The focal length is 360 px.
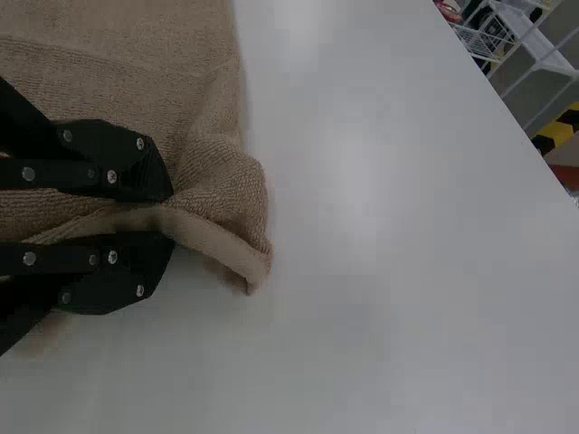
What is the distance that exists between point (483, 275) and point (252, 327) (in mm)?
186

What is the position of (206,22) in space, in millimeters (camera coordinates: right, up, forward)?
(-81, 180, 329)

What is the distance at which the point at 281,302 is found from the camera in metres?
0.21

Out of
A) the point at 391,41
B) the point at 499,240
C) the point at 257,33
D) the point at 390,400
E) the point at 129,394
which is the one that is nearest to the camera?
the point at 129,394

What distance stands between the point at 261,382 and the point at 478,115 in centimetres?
38.2

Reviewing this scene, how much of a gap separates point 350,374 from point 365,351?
0.68 inches

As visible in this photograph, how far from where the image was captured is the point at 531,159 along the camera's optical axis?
1.295ft

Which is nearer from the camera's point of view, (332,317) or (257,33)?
(332,317)

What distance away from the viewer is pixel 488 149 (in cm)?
37.7

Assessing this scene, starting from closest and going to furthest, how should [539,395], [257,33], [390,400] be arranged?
[390,400], [539,395], [257,33]

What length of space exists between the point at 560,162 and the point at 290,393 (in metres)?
2.56

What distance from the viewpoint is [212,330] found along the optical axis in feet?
0.62

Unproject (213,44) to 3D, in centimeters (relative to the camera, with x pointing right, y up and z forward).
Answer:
(-7.0, 15.1, 31.4)

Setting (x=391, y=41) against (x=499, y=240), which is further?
(x=391, y=41)

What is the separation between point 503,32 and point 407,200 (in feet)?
7.06

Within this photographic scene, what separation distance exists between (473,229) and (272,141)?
0.18 meters

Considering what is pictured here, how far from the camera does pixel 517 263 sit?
11.55 inches

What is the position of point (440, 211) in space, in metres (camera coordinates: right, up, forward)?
(0.123, 0.003, 0.298)

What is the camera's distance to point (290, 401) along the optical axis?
181 mm

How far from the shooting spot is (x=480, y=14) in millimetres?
1998

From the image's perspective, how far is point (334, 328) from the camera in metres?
0.21

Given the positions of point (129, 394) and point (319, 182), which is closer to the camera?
point (129, 394)

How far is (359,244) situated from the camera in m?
0.25
